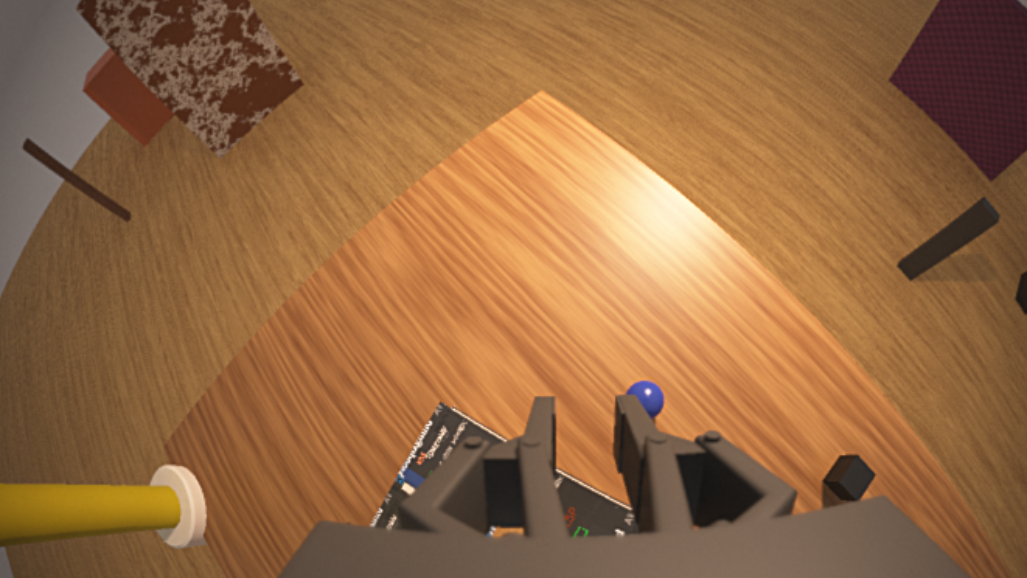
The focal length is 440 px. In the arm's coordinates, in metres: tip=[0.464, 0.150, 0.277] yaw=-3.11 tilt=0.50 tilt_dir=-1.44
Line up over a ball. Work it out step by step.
Ball: pixel (648, 396)
Where the gripper would land: (583, 438)
Gap right in the image: about 0.048 m
Gap up in the image: about 0.027 m
Image right, in the arm's axes = (cos(yaw), sin(yaw)) = (cos(-3.11), sin(-3.11)) = (-1.000, -0.032)
Image up, in the arm's axes = (-sin(yaw), cos(yaw)) = (0.032, -1.000)
Move = gap right * image right + gap up * image up = 0.048 * (-1.000, -0.032) + 0.027 * (0.032, -1.000) = (-0.047, -0.029) m
Goal = tip + move = (0.464, 0.150) + (-0.047, -0.029) = (0.417, 0.121) m
Distance to move = sqrt((-0.047)^2 + (-0.029)^2) = 0.055 m
Lined up to begin with (within 0.02 m)? 0.055 >= 0.02, so no
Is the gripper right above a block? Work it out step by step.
Block: pixel (849, 477)
Where the gripper would land: (583, 438)
Gap right in the image: about 0.212 m
Gap up in the image: about -0.049 m
Image right, in the arm's axes = (cos(yaw), sin(yaw)) = (cos(-3.11), sin(-3.11)) = (-1.000, -0.032)
Image up, in the arm's axes = (-sin(yaw), cos(yaw)) = (0.032, -1.000)
Move = gap right * image right + gap up * image up = 0.212 * (-1.000, -0.032) + (-0.049) * (0.032, -1.000) = (-0.214, 0.042) m
Goal = tip + move = (0.464, 0.150) + (-0.214, 0.042) = (0.250, 0.192) m
Distance to move = sqrt((-0.214)^2 + 0.042^2) = 0.218 m
Lined up (within 0.02 m)? 0.218 >= 0.02, so no
